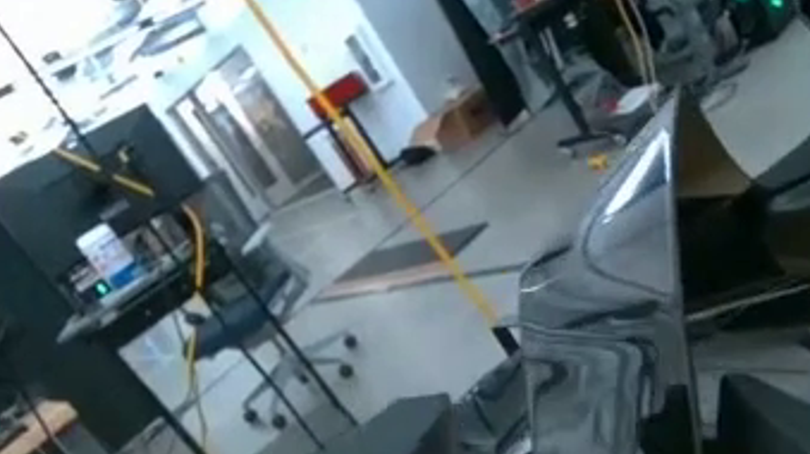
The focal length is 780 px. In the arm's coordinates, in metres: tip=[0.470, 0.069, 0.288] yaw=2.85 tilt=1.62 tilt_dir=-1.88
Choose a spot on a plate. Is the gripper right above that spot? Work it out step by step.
Plate: at (617, 393)
Going straight down, the gripper lands at: (579, 403)
Offset right in the picture ≈ 0.005 m
Offset up in the picture ≈ -0.004 m
Picture right, in the arm's axes = (cos(yaw), sin(yaw)) = (cos(2.85), sin(2.85)) = (-0.958, 0.287)
Picture up, in the arm's axes = (-sin(yaw), cos(yaw)) = (-0.287, -0.958)
Move = offset right × picture right + offset up × picture up = 0.005 × (-0.958, 0.287) + (-0.004) × (-0.287, -0.958) = (-0.004, 0.005) m
New position = tip + move = (0.470, 0.069) + (-0.004, 0.005) = (0.466, 0.074) m
Distance to move = √((-0.004)² + 0.005²) = 0.006 m
Lined up (within 0.02 m)? 0.006 < 0.02, so yes
